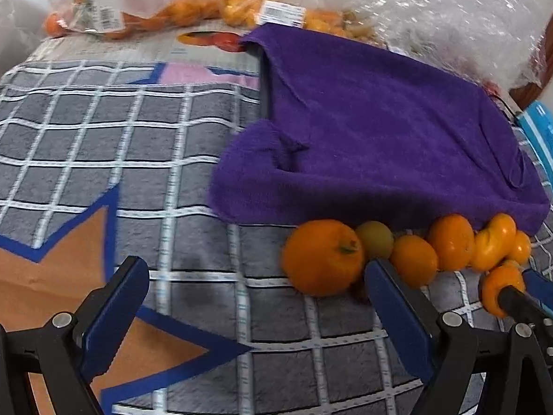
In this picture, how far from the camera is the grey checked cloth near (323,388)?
In camera coordinates, the grey checked cloth near (323,388) has a depth of 11.8 centimetres.
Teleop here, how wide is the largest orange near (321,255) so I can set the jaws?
The span of the largest orange near (321,255) from edge to edge is 4.2 centimetres.
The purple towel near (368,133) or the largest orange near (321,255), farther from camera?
Checking the purple towel near (368,133) against the largest orange near (321,255), the farther from the camera turns out to be the purple towel.
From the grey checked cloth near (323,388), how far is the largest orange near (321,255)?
Between the grey checked cloth near (323,388) and the largest orange near (321,255), the distance is 7.3 centimetres.
